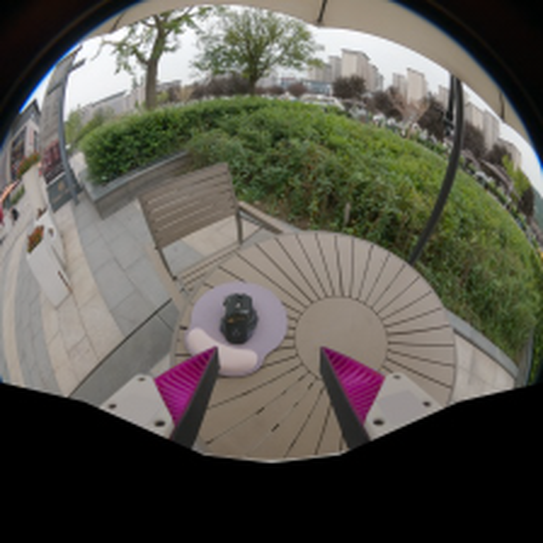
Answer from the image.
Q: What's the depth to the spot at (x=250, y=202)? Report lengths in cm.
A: 233.2 cm
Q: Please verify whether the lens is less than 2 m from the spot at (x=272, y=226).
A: Yes
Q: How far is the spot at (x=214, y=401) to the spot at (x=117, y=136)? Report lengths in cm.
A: 327.4 cm
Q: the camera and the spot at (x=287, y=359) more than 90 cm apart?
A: No
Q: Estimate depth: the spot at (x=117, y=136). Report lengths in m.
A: 1.833 m
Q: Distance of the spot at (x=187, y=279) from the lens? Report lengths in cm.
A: 103.4 cm
